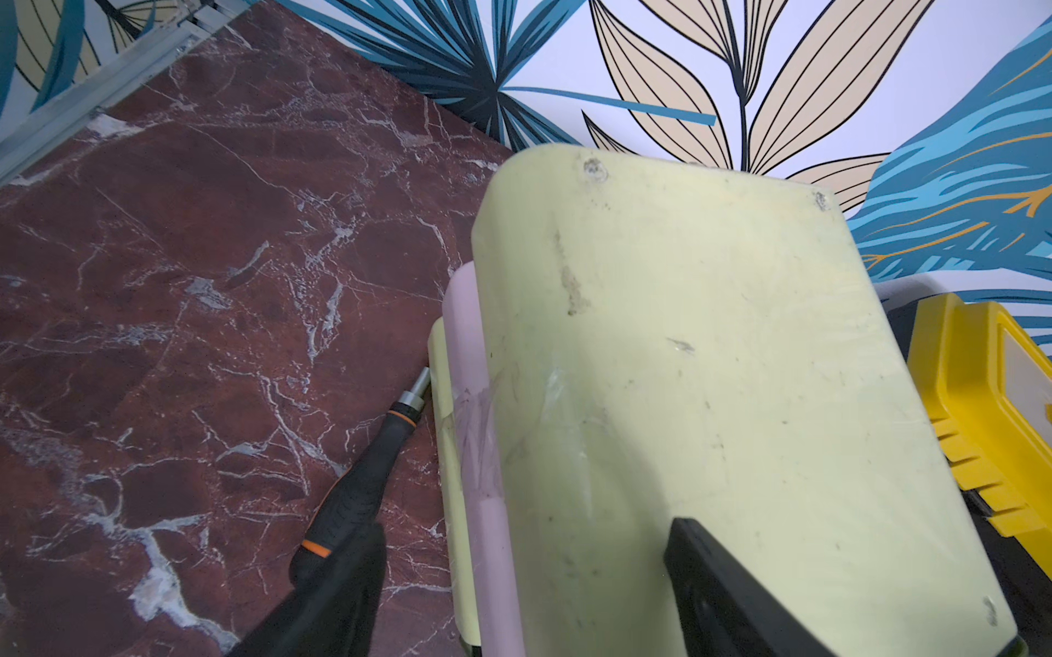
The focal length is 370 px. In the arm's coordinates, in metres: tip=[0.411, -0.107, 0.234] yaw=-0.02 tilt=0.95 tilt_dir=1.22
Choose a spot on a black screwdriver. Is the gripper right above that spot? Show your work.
Black screwdriver: at (364, 472)
Going straight down, the gripper lands at: (511, 532)
Gap right in the image ~ -0.033 m
Gap up in the image ~ 0.023 m
Image right, in the arm's axes = (cos(yaw), sin(yaw)) = (cos(-0.02), sin(-0.02)) = (1.000, -0.020)
Image up, in the arm's axes = (-sin(yaw), cos(yaw)) = (0.020, 1.000)
Move = gap right * image right + gap up * image up = -0.033 * (1.000, -0.020) + 0.023 * (0.020, 1.000) = (-0.033, 0.024) m
Goal = tip + move = (0.411, -0.107) + (-0.033, 0.024) = (0.378, -0.083) m
Length of the move = sqrt((-0.033)**2 + 0.024**2) = 0.041 m
Lined up (within 0.02 m)? 0.041 >= 0.02, so no
